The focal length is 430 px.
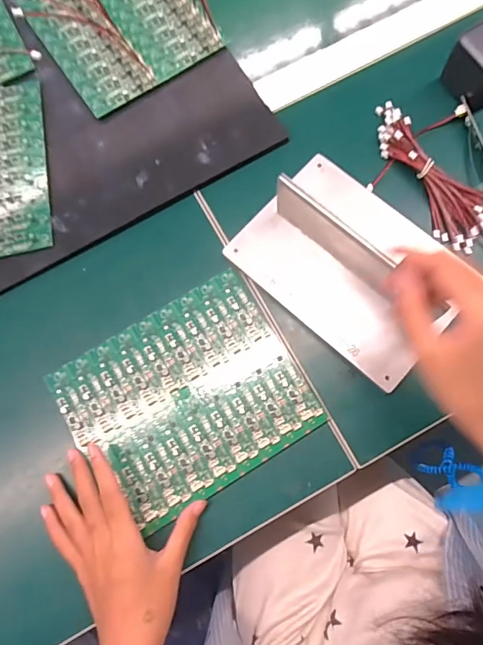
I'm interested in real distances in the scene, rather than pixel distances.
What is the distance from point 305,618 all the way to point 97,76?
607mm

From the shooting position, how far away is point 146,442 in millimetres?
367

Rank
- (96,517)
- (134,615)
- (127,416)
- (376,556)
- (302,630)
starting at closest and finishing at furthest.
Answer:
(134,615) → (96,517) → (127,416) → (302,630) → (376,556)

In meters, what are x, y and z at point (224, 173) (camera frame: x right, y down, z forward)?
(-0.016, -0.149, 0.438)

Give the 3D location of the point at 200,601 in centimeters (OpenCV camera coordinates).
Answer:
(-5.8, 39.9, 59.0)

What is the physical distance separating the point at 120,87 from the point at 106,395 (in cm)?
32.0

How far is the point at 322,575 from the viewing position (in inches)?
17.50

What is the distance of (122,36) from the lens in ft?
1.58

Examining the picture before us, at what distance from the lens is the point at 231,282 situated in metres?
0.40

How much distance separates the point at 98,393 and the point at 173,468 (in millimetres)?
96

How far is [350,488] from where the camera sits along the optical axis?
514 mm

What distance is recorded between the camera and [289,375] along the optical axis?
37.4 centimetres

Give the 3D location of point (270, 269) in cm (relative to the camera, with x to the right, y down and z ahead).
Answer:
(2.8, -4.8, 39.9)

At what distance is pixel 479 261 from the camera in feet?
1.28

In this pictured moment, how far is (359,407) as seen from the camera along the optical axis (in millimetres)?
366

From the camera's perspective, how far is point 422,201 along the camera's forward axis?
1.357 ft

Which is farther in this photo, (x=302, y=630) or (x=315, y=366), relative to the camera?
(x=302, y=630)

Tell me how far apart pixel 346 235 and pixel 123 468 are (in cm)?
27.2

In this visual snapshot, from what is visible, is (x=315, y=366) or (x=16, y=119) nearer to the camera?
(x=315, y=366)

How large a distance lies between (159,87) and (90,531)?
433 millimetres

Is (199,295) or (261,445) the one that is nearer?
(261,445)

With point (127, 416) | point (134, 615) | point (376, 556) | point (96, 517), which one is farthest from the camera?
point (376, 556)

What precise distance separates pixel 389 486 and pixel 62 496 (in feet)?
1.18
